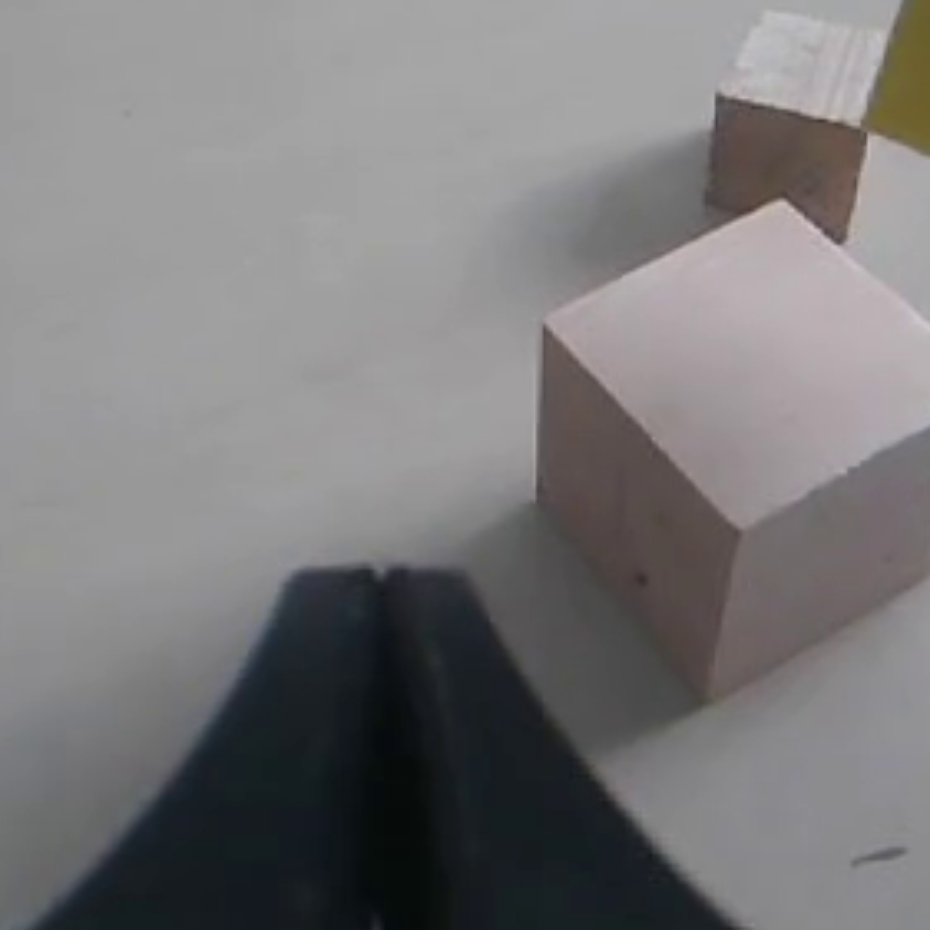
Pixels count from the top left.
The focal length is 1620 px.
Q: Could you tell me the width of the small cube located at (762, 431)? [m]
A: 0.11 m.
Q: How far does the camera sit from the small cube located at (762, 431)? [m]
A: 0.39 m.
